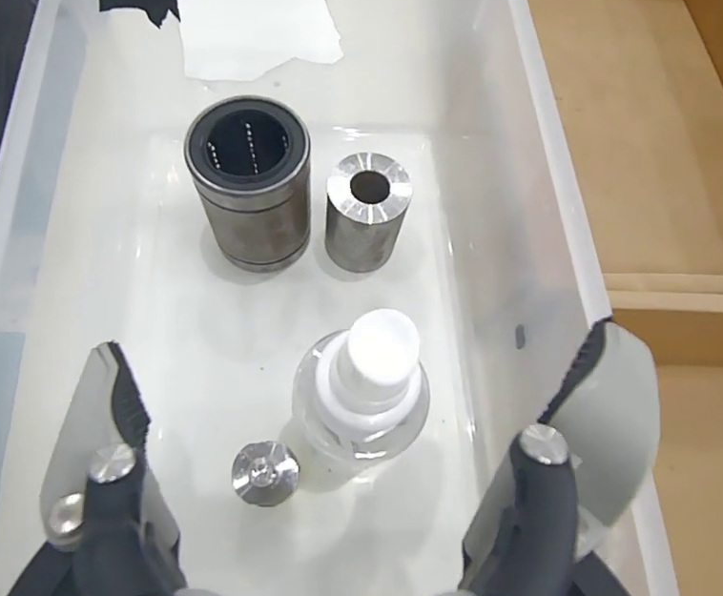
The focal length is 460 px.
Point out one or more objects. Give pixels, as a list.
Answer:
- clear bin [562,222]

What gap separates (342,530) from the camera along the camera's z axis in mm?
199

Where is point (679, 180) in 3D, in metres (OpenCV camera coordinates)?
(0.201, -0.075, 0.290)

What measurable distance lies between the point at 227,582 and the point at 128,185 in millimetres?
212

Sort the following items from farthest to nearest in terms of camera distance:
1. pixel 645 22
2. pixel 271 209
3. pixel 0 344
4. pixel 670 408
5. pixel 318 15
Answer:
pixel 645 22 > pixel 670 408 > pixel 318 15 > pixel 271 209 > pixel 0 344

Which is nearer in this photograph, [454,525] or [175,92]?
[454,525]

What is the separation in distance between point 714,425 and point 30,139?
33.4 cm

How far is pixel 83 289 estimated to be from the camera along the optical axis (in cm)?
21.2

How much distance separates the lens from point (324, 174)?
0.271 metres

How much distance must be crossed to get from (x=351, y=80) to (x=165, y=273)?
5.56 inches

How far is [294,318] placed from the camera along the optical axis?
236mm

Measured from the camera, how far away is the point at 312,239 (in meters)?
0.254

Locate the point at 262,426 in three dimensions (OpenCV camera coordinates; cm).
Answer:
(-4.8, 6.1, 21.3)

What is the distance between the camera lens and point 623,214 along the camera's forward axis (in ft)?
0.908

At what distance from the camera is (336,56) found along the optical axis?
232 millimetres

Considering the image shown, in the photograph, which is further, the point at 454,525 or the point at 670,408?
the point at 670,408

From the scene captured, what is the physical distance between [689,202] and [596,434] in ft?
0.880

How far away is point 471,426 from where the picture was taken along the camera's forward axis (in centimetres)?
22.3
